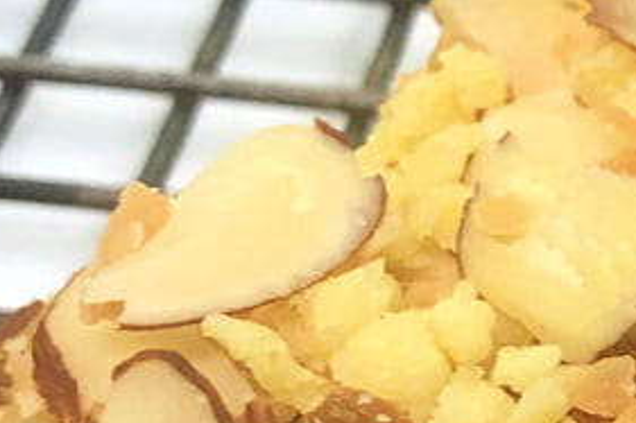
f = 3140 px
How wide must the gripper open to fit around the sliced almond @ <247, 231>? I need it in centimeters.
That'd be about 0.9 centimeters.
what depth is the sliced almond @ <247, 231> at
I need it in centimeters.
19.2 centimeters.
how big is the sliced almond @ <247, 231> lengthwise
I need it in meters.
It comes to about 0.019 meters.
